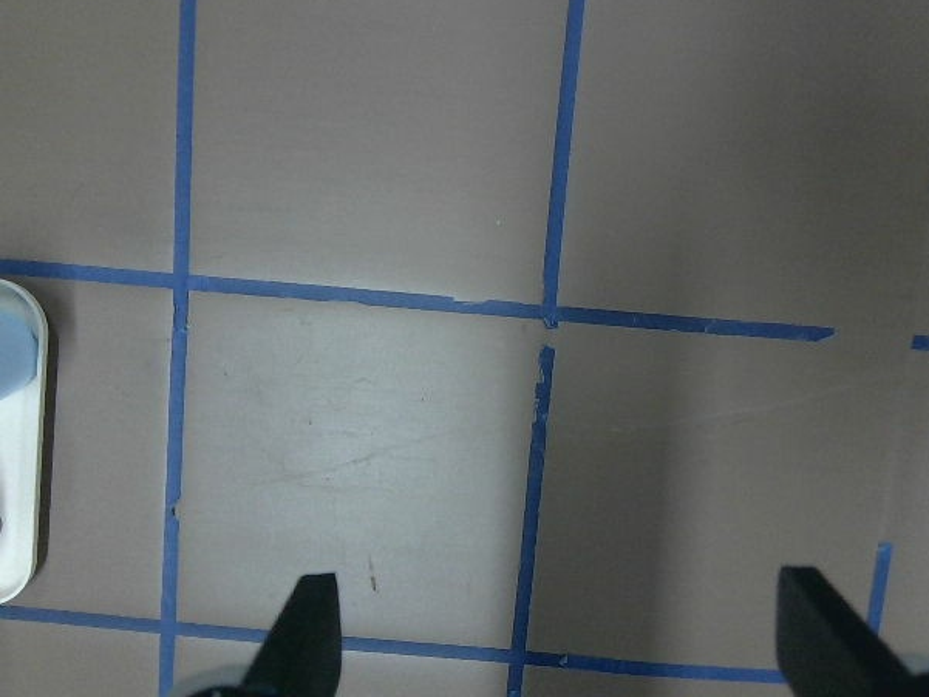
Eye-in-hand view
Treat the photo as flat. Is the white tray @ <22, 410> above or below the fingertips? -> above
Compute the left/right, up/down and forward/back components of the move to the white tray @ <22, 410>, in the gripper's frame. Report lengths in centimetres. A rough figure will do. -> left by 32, down by 3, forward by 30
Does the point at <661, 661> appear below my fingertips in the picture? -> yes
